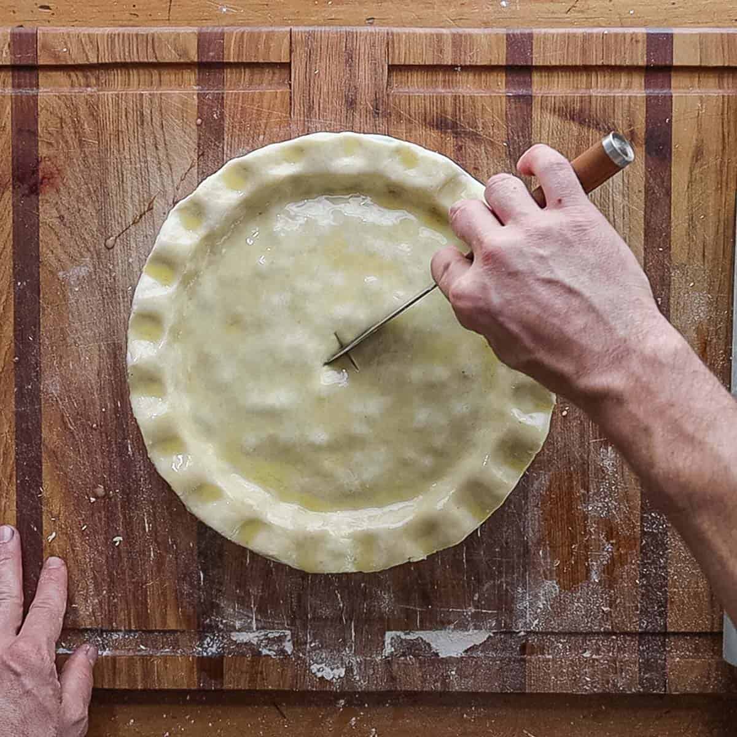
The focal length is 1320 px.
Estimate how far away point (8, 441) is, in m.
0.88
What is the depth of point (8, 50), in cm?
86.4
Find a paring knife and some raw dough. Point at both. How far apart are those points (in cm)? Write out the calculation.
Paring knife: pixel (588, 177), depth: about 70.5 cm
Raw dough: pixel (276, 345), depth: about 80.1 cm
Gap across the image: about 19.4 cm
Depth gap = 80.1 - 70.5 = 9.6 cm
Straight-line distance = sqrt(gap across the image^2 + depth gap^2) = sqrt(19.4^2 + 9.6^2) = 21.6 cm
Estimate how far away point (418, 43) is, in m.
0.86
